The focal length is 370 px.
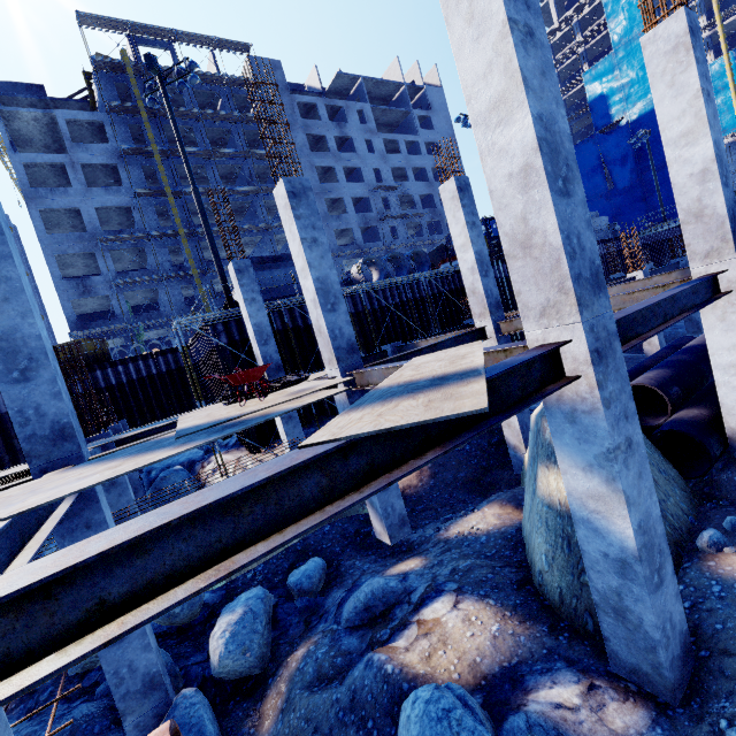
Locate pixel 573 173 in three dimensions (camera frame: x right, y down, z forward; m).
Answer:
(1.99, -1.88, 3.56)

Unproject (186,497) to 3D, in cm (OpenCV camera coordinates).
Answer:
(-98, 70, 198)

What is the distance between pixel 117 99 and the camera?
115 ft

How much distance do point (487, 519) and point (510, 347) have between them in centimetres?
588

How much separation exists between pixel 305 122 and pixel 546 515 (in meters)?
52.4

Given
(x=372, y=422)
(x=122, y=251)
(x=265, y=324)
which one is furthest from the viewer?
(x=122, y=251)

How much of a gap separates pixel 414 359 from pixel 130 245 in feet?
126

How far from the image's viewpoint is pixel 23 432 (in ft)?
16.6

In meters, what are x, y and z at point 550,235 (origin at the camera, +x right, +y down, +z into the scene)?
(1.70, -1.24, 3.43)

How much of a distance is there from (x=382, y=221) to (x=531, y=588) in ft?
165

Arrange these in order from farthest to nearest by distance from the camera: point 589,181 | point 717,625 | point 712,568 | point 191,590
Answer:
point 589,181, point 712,568, point 717,625, point 191,590

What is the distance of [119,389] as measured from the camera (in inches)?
794

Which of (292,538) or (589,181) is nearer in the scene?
(292,538)

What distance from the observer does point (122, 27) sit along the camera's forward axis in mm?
35156

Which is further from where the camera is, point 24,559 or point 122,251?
point 122,251

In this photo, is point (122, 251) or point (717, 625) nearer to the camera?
point (717, 625)

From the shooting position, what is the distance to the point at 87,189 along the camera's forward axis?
3334 centimetres

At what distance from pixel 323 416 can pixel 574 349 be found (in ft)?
48.9

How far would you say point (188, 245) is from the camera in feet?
115

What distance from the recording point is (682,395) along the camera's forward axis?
7.66 meters

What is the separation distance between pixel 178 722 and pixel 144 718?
1.96 ft

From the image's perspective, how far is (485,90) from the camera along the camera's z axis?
3543 mm

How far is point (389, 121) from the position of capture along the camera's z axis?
5612 cm
